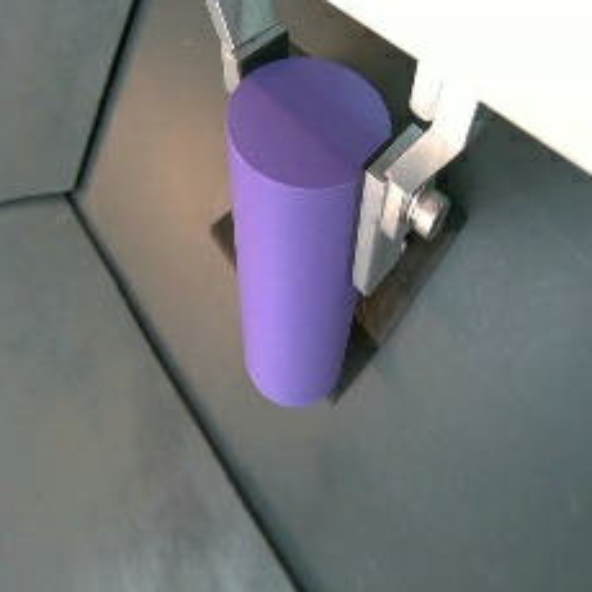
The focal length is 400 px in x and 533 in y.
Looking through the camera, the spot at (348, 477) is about 278 mm away.
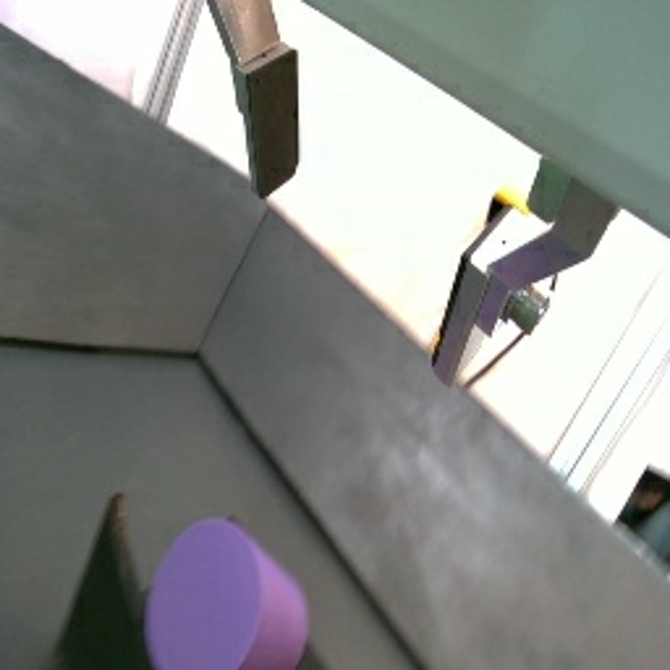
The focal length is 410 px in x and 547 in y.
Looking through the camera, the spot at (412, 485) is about 406 mm away.
